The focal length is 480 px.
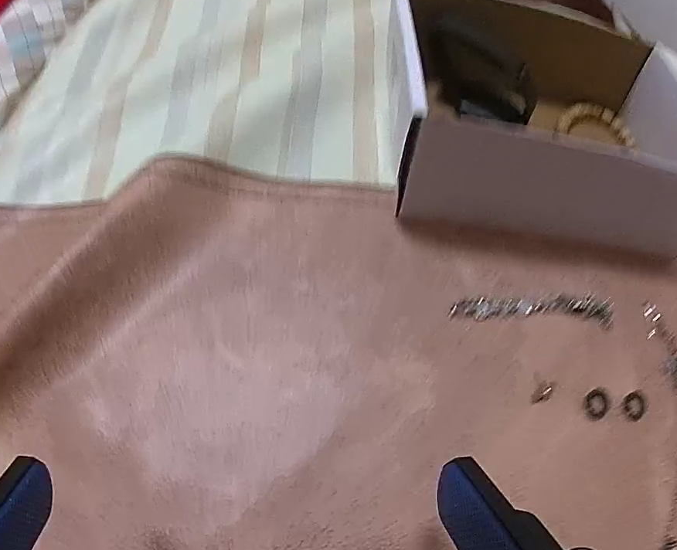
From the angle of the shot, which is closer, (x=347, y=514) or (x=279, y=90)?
(x=347, y=514)

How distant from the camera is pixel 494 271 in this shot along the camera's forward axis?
8.62 inches

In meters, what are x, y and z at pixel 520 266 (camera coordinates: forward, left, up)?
(0.221, -0.090, 0.006)

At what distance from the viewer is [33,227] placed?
21.3cm

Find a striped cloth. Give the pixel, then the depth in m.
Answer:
[239, 60], 0.276 m

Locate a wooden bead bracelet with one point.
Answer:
[588, 123]

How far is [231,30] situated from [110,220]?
18.0 cm

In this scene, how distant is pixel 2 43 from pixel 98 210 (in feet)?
0.69

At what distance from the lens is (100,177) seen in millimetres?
230

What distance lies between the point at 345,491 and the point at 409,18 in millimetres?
210

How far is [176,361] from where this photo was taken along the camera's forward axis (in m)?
0.19

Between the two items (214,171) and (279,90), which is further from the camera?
(279,90)

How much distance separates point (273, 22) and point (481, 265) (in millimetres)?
219

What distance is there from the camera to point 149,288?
0.20 metres

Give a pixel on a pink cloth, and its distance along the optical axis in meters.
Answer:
(239, 385), 0.185 meters

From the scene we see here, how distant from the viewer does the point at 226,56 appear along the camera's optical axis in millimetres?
279

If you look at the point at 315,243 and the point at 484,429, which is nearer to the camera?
the point at 484,429

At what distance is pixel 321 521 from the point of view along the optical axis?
0.534 feet

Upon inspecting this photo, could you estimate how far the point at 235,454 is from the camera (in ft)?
0.56

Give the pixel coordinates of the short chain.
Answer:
(533, 310)

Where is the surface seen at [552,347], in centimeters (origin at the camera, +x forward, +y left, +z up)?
(20.3, -10.1, -3.0)

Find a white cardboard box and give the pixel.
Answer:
[561,185]
